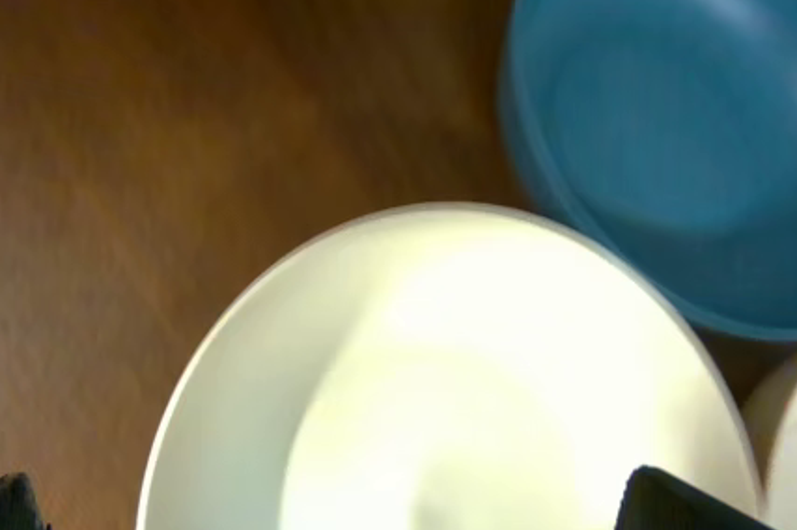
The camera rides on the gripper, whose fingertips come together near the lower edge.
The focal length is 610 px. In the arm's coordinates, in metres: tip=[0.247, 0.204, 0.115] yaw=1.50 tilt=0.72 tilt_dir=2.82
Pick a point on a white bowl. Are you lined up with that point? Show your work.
White bowl: pixel (437, 385)
Spot straight below the gripper: (260, 467)
Error right in the picture ≈ 0.068 m
Error up in the picture ≈ 0.030 m
Picture right, in the arm's axes = (cos(yaw), sin(yaw)) = (cos(1.50), sin(1.50)) = (0.071, 0.997)
Picture up, in the arm's axes = (-sin(yaw), cos(yaw)) = (-0.997, 0.071)
Move = error right × picture right + error up × picture up = 0.068 × (0.071, 0.997) + 0.030 × (-0.997, 0.071) = (-0.025, 0.070) m
Target = tip + move = (0.247, 0.204) + (-0.025, 0.070) = (0.222, 0.274) m
Length of the move = √((-0.025)² + 0.070²) = 0.074 m
Lined up (within 0.02 m)? 0.074 ≥ 0.02, so no
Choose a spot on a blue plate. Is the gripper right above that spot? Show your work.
Blue plate: pixel (712, 96)
Spot straight below the gripper: (260, 467)
Error right in the picture ≈ 0.223 m
Error up in the picture ≈ 0.180 m
Picture right, in the arm's axes = (cos(yaw), sin(yaw)) = (cos(1.50), sin(1.50)) = (0.071, 0.997)
Picture up, in the arm's axes = (-sin(yaw), cos(yaw)) = (-0.997, 0.071)
Move = error right × picture right + error up × picture up = 0.223 × (0.071, 0.997) + 0.180 × (-0.997, 0.071) = (-0.164, 0.235) m
Target = tip + move = (0.247, 0.204) + (-0.164, 0.235) = (0.083, 0.439) m
Length of the move = √((-0.164)² + 0.235²) = 0.287 m
Lined up (within 0.02 m)? 0.287 ≥ 0.02, so no
